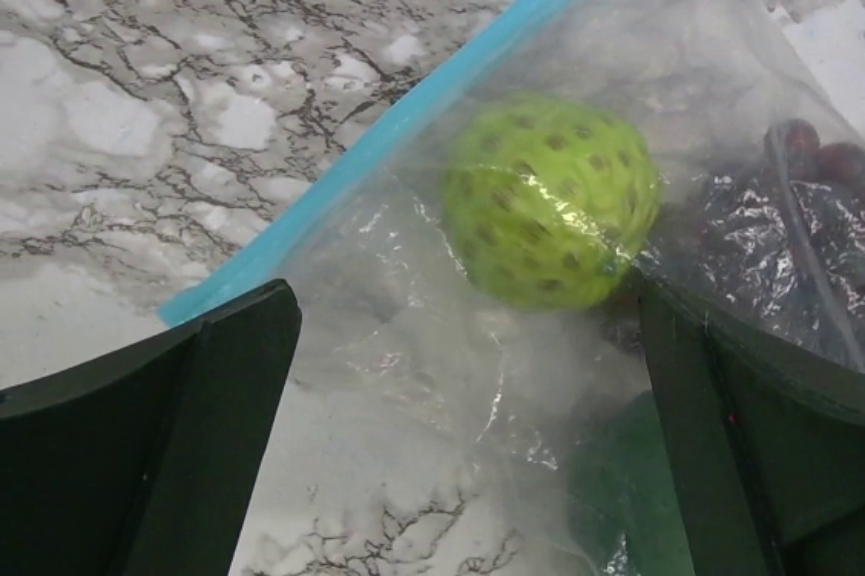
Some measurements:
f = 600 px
Scanning the photo from its right edge to its left, does the centre come after or before the blue zip strip?
before
Someone meant to say 'the right one' of the blue zip strip and the light green ball, as the camera sees them, but said 'the left one' by mistake. Which did they intend, the blue zip strip or the light green ball?
the light green ball
